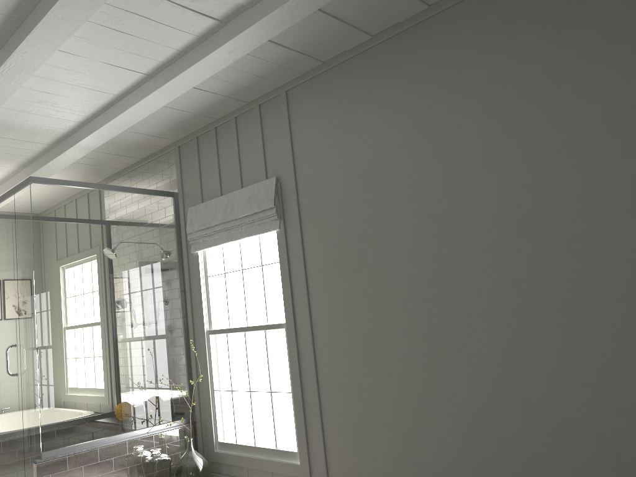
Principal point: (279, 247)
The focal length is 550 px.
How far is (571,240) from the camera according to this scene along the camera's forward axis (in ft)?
8.03

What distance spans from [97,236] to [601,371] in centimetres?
332

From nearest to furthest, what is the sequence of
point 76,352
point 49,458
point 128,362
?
point 49,458, point 76,352, point 128,362

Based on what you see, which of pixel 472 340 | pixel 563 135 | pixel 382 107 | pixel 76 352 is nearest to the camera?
pixel 563 135

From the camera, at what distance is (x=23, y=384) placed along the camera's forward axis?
3.83 m

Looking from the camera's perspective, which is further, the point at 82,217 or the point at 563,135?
the point at 82,217

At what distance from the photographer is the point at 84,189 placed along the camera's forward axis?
162 inches

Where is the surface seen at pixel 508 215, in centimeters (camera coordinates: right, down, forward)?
(111, -15, 265)

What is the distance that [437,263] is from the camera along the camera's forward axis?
2.91m

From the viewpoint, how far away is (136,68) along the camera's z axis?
3.31 m

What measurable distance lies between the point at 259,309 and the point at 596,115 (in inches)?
95.2

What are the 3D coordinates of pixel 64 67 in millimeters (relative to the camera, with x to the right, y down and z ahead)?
(-1255, -1051, 3211)

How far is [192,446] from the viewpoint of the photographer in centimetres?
409

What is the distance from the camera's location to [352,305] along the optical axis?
3.31 meters

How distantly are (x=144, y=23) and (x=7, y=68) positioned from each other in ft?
2.63

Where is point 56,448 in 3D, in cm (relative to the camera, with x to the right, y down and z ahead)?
(-149, 134, 366)

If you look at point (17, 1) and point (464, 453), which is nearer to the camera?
point (17, 1)

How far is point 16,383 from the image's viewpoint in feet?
12.9

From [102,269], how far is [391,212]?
87.4 inches

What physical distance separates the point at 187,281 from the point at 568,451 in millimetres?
2957

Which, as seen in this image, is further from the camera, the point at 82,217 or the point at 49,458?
the point at 82,217

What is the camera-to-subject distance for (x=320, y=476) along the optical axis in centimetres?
346

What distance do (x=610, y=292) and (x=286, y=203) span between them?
6.57 feet
